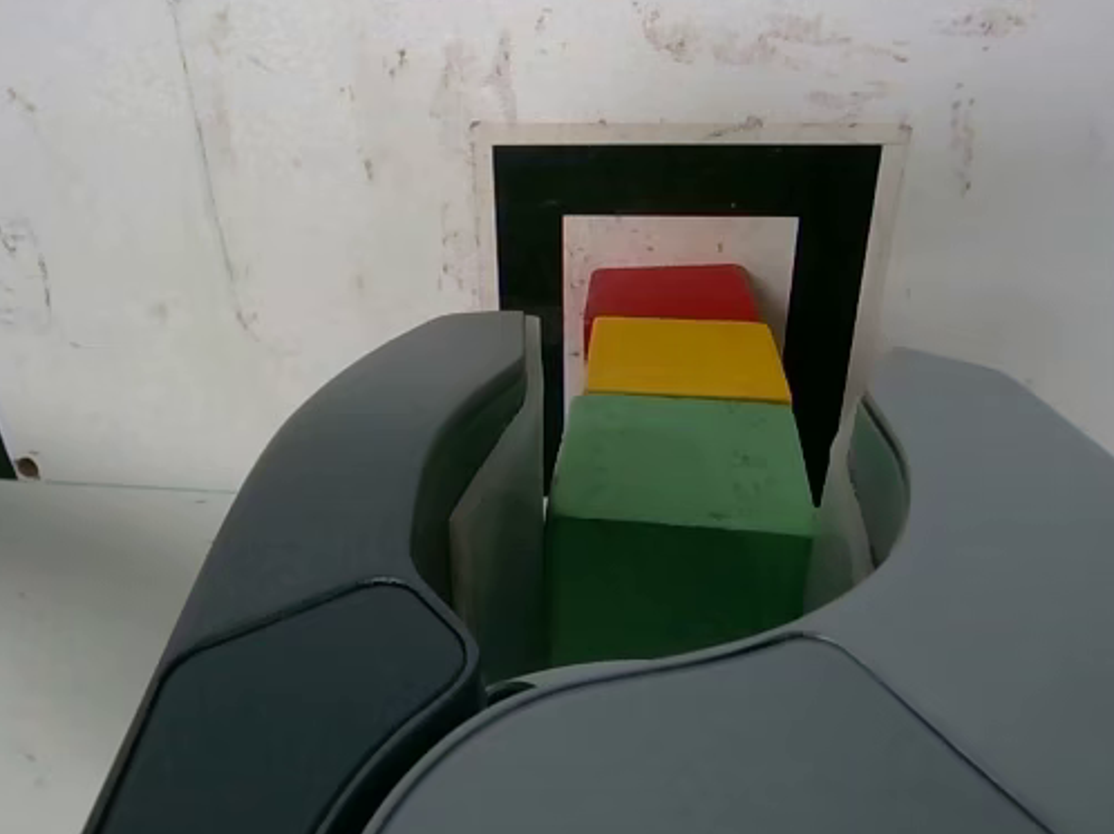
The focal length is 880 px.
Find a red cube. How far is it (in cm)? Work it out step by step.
Pixel: (703, 291)
Opposite edges: (585, 310), (750, 283)
Size in the image = √((750 - 585)² + (310 - 283)²) = 167 px
Real size ≈ 4.3 cm
Depth = focal length × real size / size in the image = 880 × 4.3 / 167 = 22.7 cm
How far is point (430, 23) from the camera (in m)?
0.212
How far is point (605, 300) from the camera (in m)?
0.216
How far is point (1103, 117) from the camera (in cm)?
20.4
